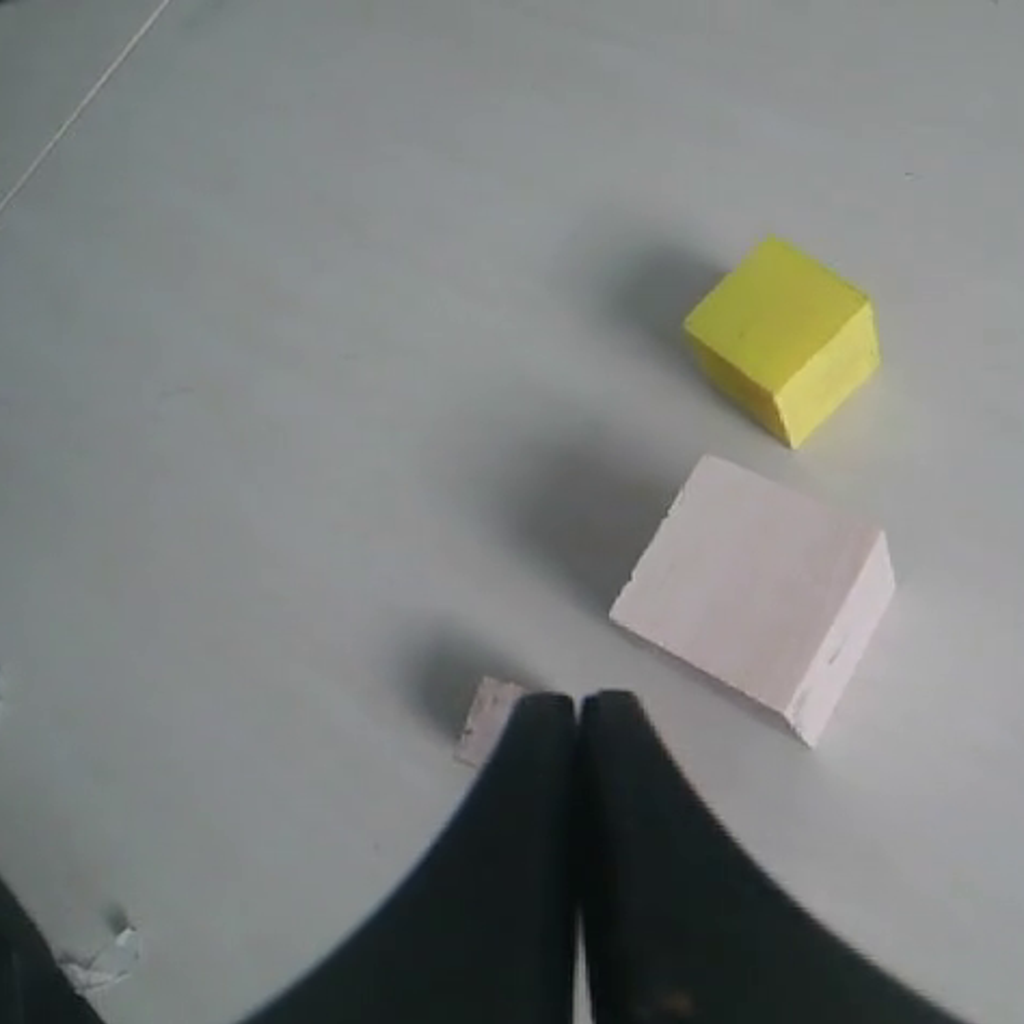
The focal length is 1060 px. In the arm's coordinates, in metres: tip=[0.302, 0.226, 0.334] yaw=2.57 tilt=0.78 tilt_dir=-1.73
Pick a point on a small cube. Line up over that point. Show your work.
Small cube: pixel (757, 584)
Spot straight below the gripper: (873, 841)
Offset right in the image ≈ -0.029 m
Offset up in the image ≈ 0.092 m
Image right, in the arm's axes = (cos(yaw), sin(yaw)) = (cos(2.57), sin(2.57)) = (-0.841, 0.541)
Image up, in the arm's axes = (-sin(yaw), cos(yaw)) = (-0.541, -0.841)
Move = offset right × image right + offset up × image up = -0.029 × (-0.841, 0.541) + 0.092 × (-0.541, -0.841) = (-0.025, -0.093) m
Goal = tip + move = (0.302, 0.226) + (-0.025, -0.093) = (0.277, 0.133) m
Distance to move = √((-0.025)² + (-0.093)²) = 0.096 m
Lined up to begin with (within 0.02 m)? 0.096 ≥ 0.02, so no
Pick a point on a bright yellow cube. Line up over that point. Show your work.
Bright yellow cube: pixel (780, 333)
Spot straight below the gripper: (873, 841)
Offset right in the image ≈ -0.018 m
Offset up in the image ≈ 0.213 m
Image right, in the arm's axes = (cos(yaw), sin(yaw)) = (cos(2.57), sin(2.57)) = (-0.841, 0.541)
Image up, in the arm's axes = (-sin(yaw), cos(yaw)) = (-0.541, -0.841)
Move = offset right × image right + offset up × image up = -0.018 × (-0.841, 0.541) + 0.213 × (-0.541, -0.841) = (-0.100, -0.189) m
Goal = tip + move = (0.302, 0.226) + (-0.100, -0.189) = (0.202, 0.037) m
Distance to move = √((-0.100)² + (-0.189)²) = 0.214 m
Lined up to begin with (within 0.02 m)? 0.214 ≥ 0.02, so no
